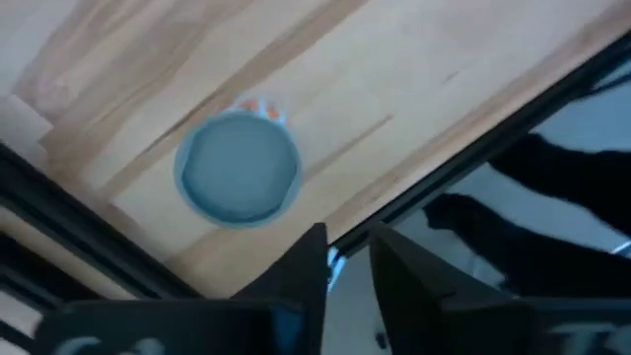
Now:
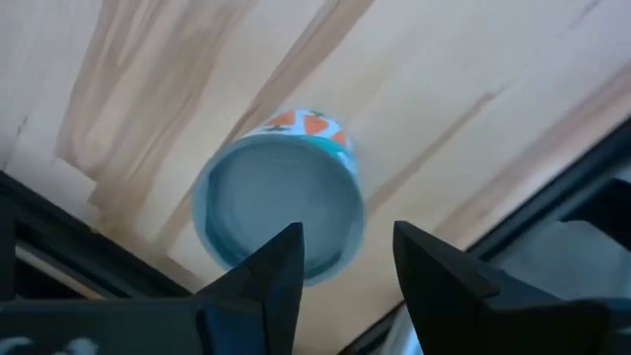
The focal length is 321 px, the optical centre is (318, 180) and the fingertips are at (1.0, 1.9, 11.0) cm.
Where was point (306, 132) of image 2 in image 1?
[269, 117]
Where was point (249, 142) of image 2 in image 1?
[231, 117]
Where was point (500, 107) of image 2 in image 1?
[393, 127]
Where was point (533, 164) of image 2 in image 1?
[411, 167]
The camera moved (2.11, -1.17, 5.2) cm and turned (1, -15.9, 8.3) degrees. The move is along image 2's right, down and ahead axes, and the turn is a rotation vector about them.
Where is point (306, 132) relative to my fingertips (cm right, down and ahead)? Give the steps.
Same point in image 1: (269, 117)
Lens distortion: small
With the camera's turn undone = (269, 117) rotated by (-1, 15.9, -8.3) degrees = (350, 124)
Disparity in x = 350 - 306 = 44 px
Pixels from centre = 350 - 318 = 32 px
Depth = (focal length × move right - pixels from centre × move ahead) / disparity = (321 × 2.11 - 32 × 5.2) / 44 = (677.31 - 166.4) / 44 = 510.91 / 44 = 11.6 cm
Right of the camera = (x - centre x) × depth / focal length = (306 - 318) × 11.6 / 321 = -0.4 cm
Down from the camera = (y - centre y) × depth / focal length = (132 - 180) × 11.6 / 321 = -1.7 cm
Offset = (right, down, depth) - fingertips = (-0.4, -1.7, 11.6) - (1.0, 1.9, 11.0) = (-1.4, -3.6, 0.6) cm
Would closing now pinch that exact spot? no
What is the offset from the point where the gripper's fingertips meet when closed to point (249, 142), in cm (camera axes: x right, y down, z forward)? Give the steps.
Same point in image 1: (231, 117)
Lens distortion: small
With the camera's turn undone = (231, 117) rotated by (-1, 15.9, -8.3) degrees = (315, 131)
Disparity in x = 315 - 249 = 66 px
Pixels from centre = 315 - 318 = -3 px
Depth = (focal length × move right - pixels from centre × move ahead) / disparity = (321 × 2.11 - (-3) × 5.2) / 66 = (677.31 - (-15.6)) / 66 = 692.91 / 66 = 10.5 cm
Right of the camera = (x - centre x) × depth / focal length = (249 - 318) × 10.5 / 321 = -2.3 cm
Down from the camera = (y - centre y) × depth / focal length = (142 - 180) × 10.5 / 321 = -1.2 cm
Offset = (right, down, depth) - fingertips = (-2.3, -1.2, 10.5) - (1.0, 1.9, 11.0) = (-3.3, -3.1, -0.5) cm
Would closing now pinch that exact spot? no
